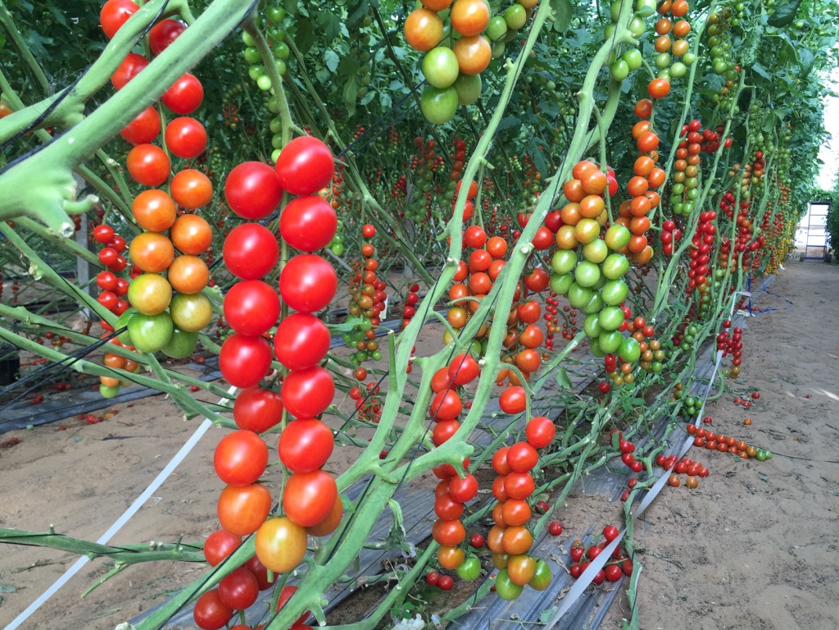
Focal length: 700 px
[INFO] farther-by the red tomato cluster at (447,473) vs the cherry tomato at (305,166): 0.239 metres.
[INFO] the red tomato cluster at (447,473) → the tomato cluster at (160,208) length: 0.337 metres.
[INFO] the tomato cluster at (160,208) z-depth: 0.380 metres.
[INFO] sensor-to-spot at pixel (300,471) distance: 0.395 metres.
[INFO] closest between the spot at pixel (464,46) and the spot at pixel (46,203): The spot at pixel (46,203).
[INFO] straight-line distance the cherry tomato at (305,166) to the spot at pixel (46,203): 0.135 metres.
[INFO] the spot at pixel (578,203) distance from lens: 0.638 metres.
